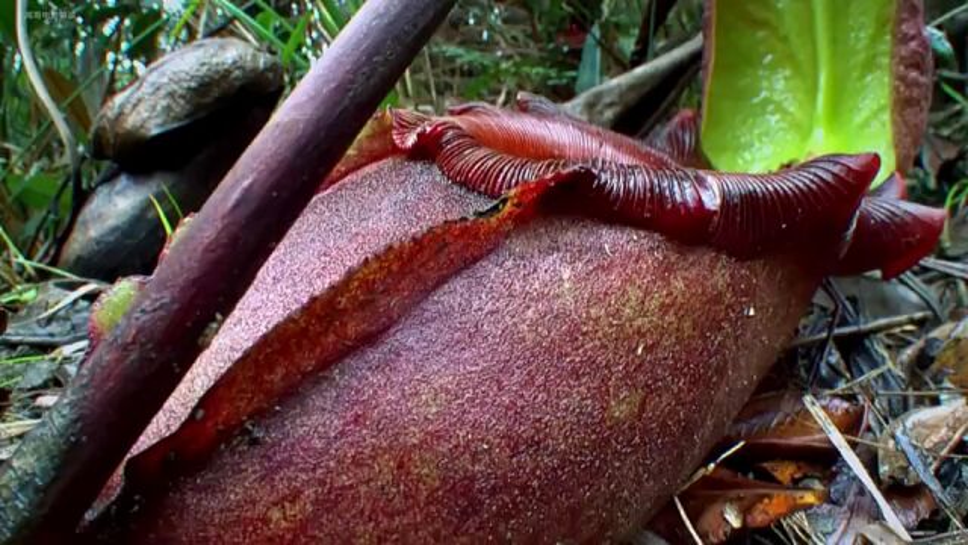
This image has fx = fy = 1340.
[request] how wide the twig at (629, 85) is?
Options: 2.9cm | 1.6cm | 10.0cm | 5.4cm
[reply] 1.6cm
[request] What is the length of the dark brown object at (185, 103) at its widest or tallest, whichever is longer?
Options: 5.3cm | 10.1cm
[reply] 10.1cm
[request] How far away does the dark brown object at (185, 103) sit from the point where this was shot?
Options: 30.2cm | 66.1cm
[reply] 66.1cm
